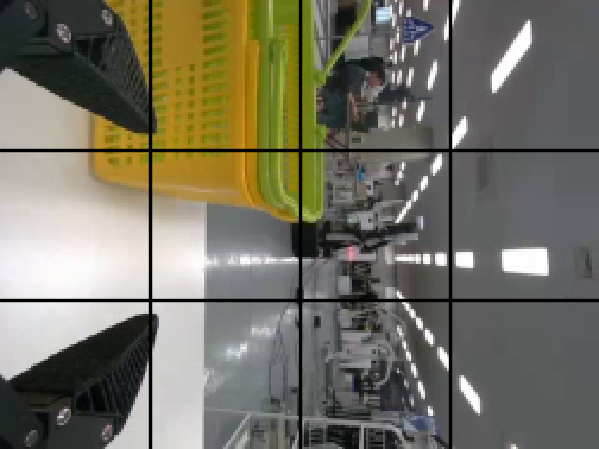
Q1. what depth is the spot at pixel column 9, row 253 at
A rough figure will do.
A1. Around 31 cm.

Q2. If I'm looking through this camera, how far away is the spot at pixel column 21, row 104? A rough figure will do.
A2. About 32 cm.

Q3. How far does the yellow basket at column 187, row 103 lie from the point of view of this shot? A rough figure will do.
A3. Maybe 35 cm.

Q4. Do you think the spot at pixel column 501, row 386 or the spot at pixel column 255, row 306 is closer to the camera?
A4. The spot at pixel column 255, row 306 is nearer the lens.

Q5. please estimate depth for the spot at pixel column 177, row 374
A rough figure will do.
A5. Estimated at 55 cm.

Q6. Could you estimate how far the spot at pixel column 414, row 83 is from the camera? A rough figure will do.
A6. Somewhere near 795 cm.

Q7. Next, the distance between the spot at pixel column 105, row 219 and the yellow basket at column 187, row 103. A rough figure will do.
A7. Estimated: 17 cm.

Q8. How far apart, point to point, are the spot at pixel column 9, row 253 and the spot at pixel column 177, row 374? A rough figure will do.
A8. About 33 cm, straight-line.

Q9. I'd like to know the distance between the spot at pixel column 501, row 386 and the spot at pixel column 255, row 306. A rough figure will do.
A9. They're about 372 cm apart.

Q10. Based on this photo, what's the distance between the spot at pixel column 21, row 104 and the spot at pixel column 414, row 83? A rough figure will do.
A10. Roughly 859 cm.

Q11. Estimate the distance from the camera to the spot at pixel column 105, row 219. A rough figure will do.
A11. Somewhere near 41 cm.

